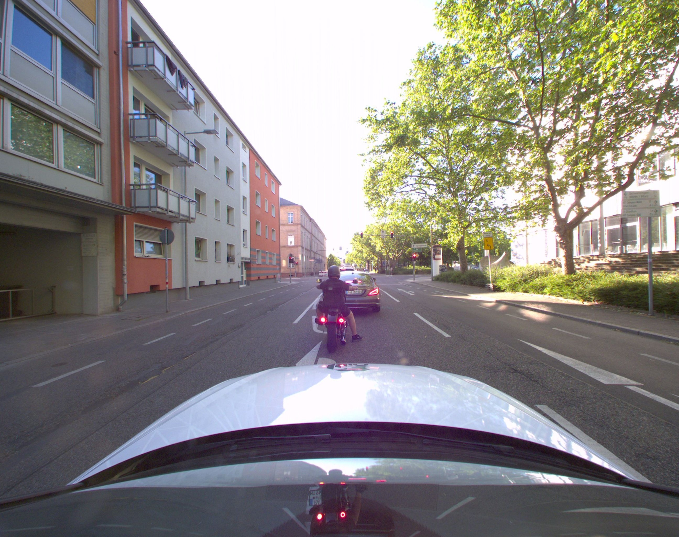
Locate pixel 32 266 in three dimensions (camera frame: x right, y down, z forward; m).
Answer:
(-11.17, -0.03, 9.09)

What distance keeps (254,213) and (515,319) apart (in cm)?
2161

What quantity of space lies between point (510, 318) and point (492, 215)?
13.7 metres

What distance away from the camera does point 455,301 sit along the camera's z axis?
11.4m

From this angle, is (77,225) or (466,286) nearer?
(77,225)

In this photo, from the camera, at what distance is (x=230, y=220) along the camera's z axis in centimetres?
1916

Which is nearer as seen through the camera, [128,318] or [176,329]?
[176,329]

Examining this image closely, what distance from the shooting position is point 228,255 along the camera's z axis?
18203 millimetres

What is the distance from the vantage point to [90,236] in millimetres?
8883

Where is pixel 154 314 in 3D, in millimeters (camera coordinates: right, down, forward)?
(-7014, 1716, 9374)

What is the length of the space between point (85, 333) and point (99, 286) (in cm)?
306

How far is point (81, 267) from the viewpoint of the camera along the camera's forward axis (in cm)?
905

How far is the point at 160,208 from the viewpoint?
10194 mm

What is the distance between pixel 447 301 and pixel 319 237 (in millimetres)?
67267

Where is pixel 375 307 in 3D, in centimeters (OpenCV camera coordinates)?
(107, 140, 880)

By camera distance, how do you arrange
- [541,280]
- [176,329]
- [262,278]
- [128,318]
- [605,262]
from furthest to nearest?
[262,278]
[605,262]
[541,280]
[128,318]
[176,329]

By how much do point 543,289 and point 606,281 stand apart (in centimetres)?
259

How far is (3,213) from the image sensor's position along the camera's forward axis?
6.85 meters

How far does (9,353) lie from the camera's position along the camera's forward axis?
5177 millimetres

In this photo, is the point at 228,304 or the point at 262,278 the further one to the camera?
the point at 262,278

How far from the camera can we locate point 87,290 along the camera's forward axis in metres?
8.89

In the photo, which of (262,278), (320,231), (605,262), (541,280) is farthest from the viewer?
(320,231)

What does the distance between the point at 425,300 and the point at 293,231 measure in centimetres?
4001
